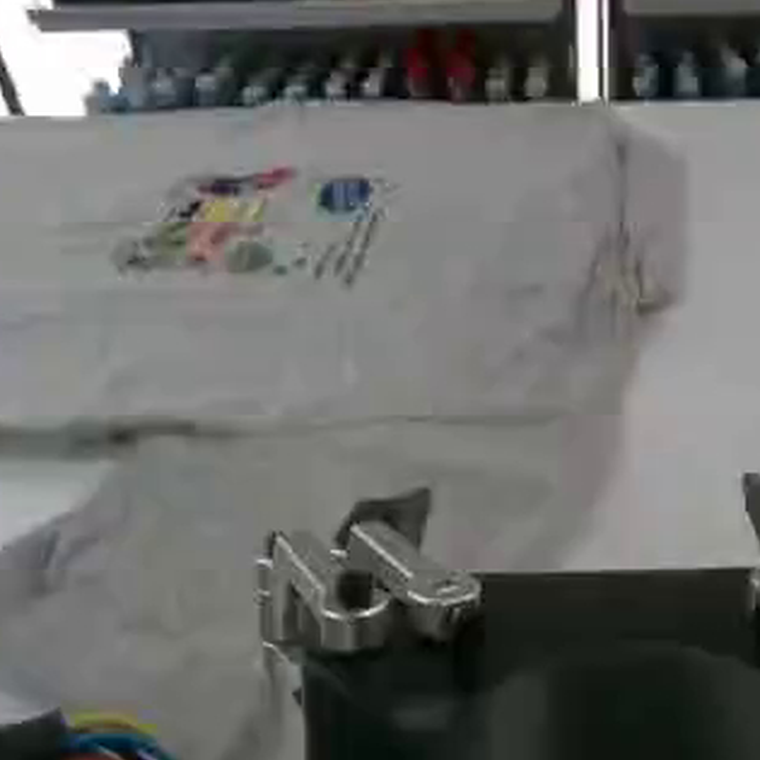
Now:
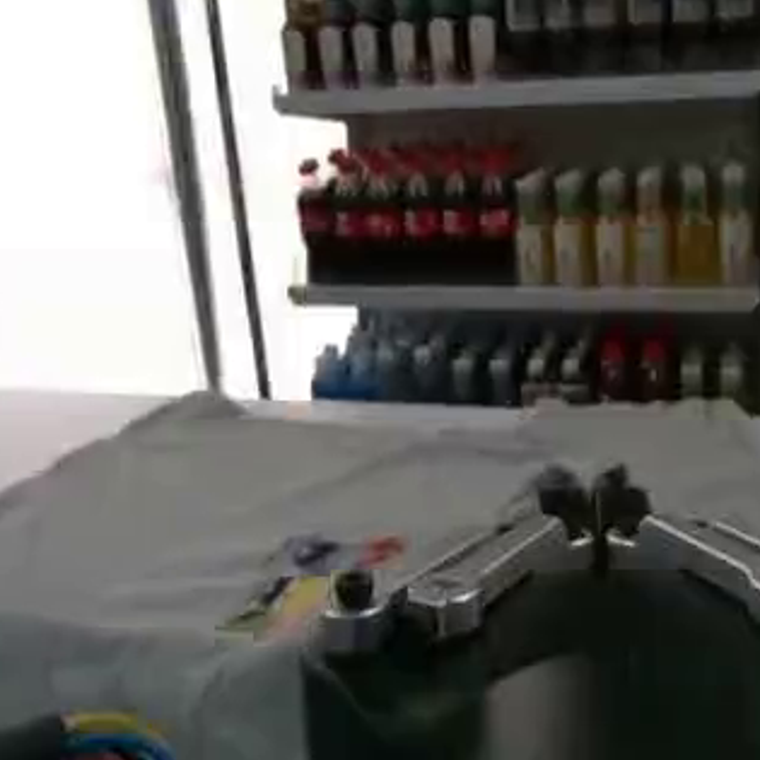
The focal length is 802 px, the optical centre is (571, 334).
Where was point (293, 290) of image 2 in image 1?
[34, 13]
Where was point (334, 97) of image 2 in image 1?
out of view
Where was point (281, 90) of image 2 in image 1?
out of view
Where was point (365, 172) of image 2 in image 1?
out of view
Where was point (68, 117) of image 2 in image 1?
out of view
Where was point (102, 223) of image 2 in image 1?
out of view
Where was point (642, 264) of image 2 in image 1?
out of view
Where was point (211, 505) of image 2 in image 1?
out of view
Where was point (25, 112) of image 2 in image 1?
out of view
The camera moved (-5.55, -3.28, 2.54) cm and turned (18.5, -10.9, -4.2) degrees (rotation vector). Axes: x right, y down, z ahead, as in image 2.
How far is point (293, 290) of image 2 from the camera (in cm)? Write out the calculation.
Same point in image 1: (34, 13)
Lens distortion: too large to triangulate
Depth: about 154.7 cm
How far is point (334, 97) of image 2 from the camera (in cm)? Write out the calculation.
Same point in image 1: out of view, so can't triangulate
Depth: about 144.9 cm
